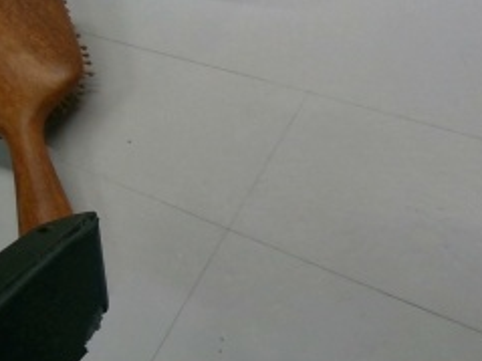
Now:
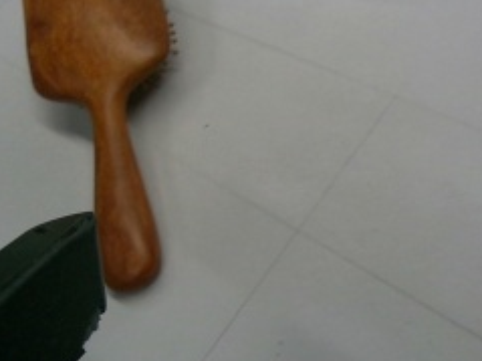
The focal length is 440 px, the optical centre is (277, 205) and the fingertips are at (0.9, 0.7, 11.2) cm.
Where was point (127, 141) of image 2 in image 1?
[47, 164]
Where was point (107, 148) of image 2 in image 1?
[27, 172]
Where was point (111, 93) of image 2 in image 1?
[27, 119]
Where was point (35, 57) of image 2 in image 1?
out of view
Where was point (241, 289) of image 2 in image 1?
[178, 293]
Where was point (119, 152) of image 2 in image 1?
[40, 175]
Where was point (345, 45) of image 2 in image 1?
[260, 50]
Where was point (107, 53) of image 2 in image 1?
[18, 79]
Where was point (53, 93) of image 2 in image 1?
out of view
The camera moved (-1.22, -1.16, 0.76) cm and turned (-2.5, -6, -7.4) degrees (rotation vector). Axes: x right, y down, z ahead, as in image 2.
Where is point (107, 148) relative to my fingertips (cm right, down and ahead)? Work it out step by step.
In image 1: (27, 172)
Lens distortion: small
Corrected for the turn = (27, 172) rotated by (2.5, 6, 7.4) degrees = (91, 127)
Parallax in y = 127 - 148 = -21 px
Pixels from centre = 127 - 205 = -78 px
Depth = (focal length × move down - pixels from centre × move ahead) / parallax = (440 × (-1.16) - (-78) × 0.76) / (-21) = (-510.4 - (-59.28)) / (-21) = -451.12 / (-21) = 21.5 cm
Right of the camera = (x - centre x) × depth / focal length = (107 - 277) × 21.5 / 440 = -8.3 cm
Down from the camera = (y - centre y) × depth / focal length = (148 - 205) × 21.5 / 440 = -2.8 cm
Offset = (right, down, depth) - fingertips = (-8.3, -2.8, 21.5) - (0.9, 0.7, 11.2) = (-9.2, -3.5, 10.3) cm
If I closed now, would that point be between the fingertips? no
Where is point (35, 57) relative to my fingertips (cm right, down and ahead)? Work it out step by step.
In image 1: out of view, so can't triangulate
Depth ≈ 24.1 cm
Right of the camera ≈ -13.4 cm
Down from the camera ≈ -8.2 cm
Offset = (right, down, depth) - fingertips = (-13.4, -8.2, 24.1) - (0.9, 0.7, 11.2) = (-14.3, -8.9, 12.9) cm
If I closed now, would that point be between the fingertips? no
